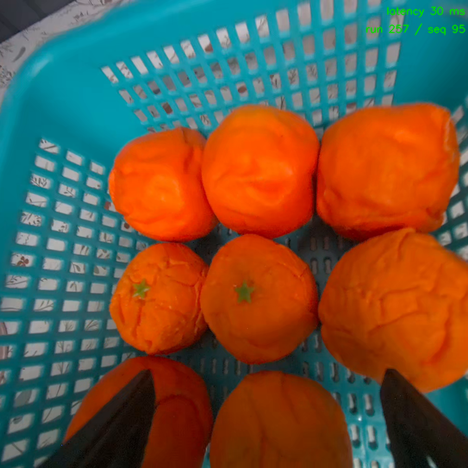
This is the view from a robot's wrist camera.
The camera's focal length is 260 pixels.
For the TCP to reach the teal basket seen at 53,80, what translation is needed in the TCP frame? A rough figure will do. left 0.11 m, then up 0.09 m, then forward 0.10 m
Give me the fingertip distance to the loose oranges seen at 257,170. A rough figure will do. 0.09 m
